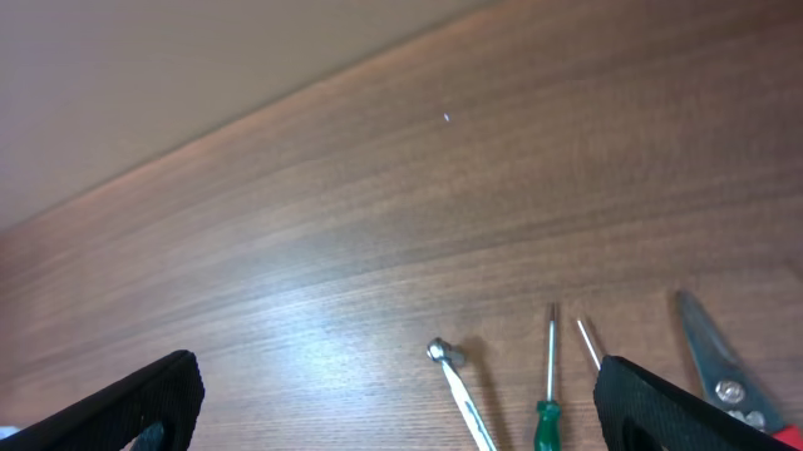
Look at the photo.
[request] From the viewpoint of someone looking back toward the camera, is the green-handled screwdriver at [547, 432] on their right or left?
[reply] Left
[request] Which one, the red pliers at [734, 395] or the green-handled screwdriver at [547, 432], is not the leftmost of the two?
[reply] The red pliers
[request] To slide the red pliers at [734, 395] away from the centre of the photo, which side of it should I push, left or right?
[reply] Left
